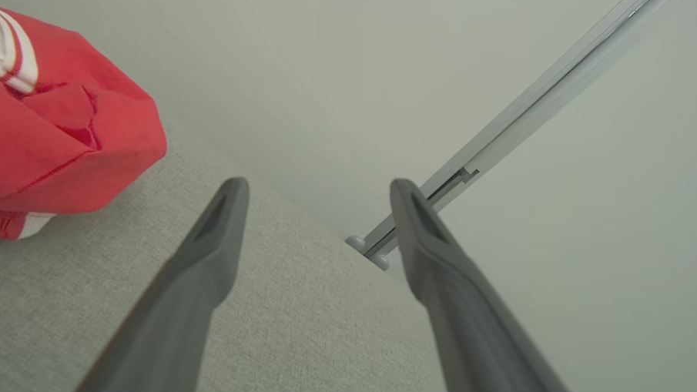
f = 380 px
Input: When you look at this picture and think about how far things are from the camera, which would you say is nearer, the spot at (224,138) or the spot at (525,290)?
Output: the spot at (224,138)
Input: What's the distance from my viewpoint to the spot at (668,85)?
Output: 635 millimetres
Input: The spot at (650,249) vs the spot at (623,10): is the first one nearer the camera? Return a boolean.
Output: false
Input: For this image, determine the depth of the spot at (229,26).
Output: 613 millimetres
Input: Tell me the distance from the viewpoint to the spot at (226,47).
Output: 630 millimetres
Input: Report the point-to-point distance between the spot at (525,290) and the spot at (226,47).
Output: 784 millimetres
